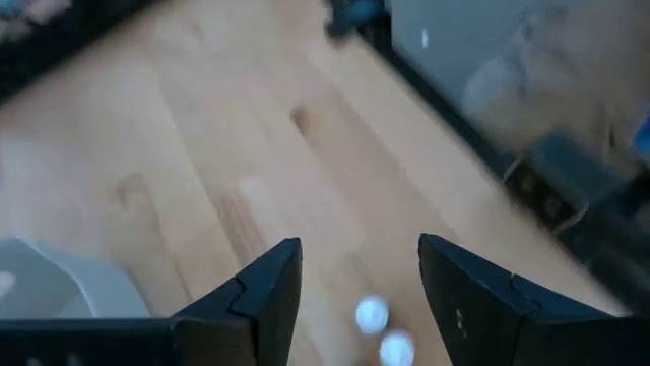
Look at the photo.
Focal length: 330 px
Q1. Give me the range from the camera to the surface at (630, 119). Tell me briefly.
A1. 22.2 cm from the camera.

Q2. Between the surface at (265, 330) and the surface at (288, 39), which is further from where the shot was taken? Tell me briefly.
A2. The farther one is the surface at (288, 39).

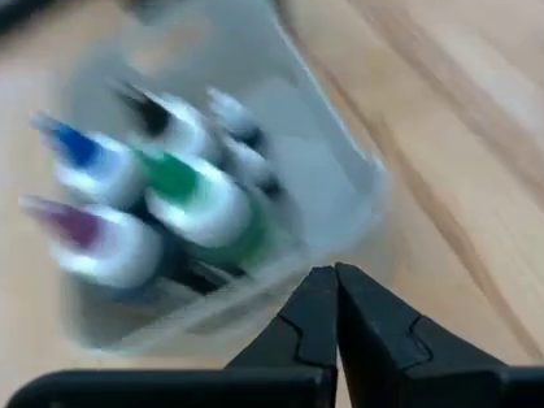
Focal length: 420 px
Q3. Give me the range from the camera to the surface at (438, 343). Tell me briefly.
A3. 6.4 cm from the camera.

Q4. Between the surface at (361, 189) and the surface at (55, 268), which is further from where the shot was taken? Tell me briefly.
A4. The farther one is the surface at (55, 268).

